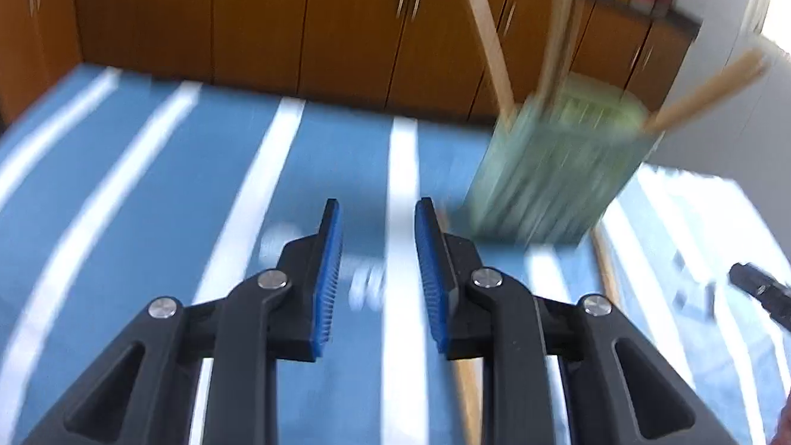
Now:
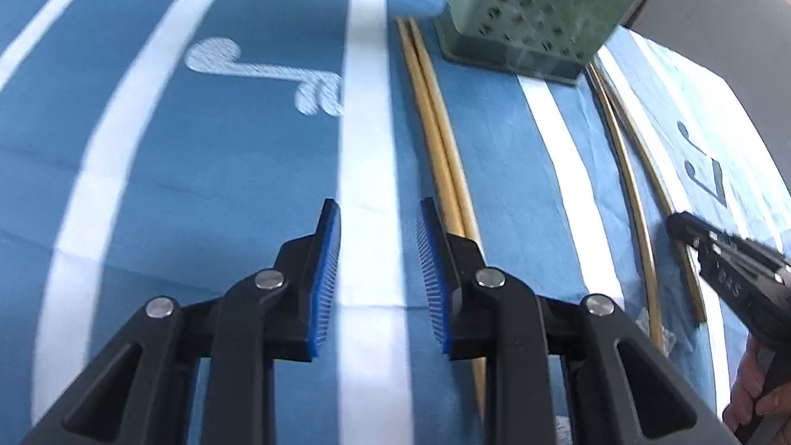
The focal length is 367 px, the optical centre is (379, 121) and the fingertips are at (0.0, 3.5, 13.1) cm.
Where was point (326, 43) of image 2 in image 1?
[371, 233]
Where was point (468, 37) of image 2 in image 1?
[486, 224]
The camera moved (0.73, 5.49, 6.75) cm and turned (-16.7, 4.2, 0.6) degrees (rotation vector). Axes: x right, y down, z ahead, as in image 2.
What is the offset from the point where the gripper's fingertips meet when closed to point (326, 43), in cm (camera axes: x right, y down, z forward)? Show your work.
Match in image 1: (371, 233)
Lens distortion: too large to triangulate
Depth by eye ≈ 22.7 cm
Right of the camera = (x − centre x) × depth / focal length = (326 − 379) × 22.7 / 367 = -3.3 cm
Down from the camera = (y − centre y) × depth / focal length = (43 − 121) × 22.7 / 367 = -4.8 cm
Offset = (right, down, depth) − fingertips = (-3.3, -4.8, 22.7) − (0.0, 3.5, 13.1) = (-3.3, -8.3, 9.6) cm
Between the fingers? no
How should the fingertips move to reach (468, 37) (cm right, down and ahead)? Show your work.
Match in image 1: (486, 224)
Lens distortion: too large to triangulate
Depth by eye ≈ 23.4 cm
Right of the camera ≈ 5.9 cm
Down from the camera ≈ -5.5 cm
Offset = (right, down, depth) − fingertips = (5.9, -5.5, 23.4) − (0.0, 3.5, 13.1) = (5.9, -9.0, 10.3) cm
Between the fingers? no
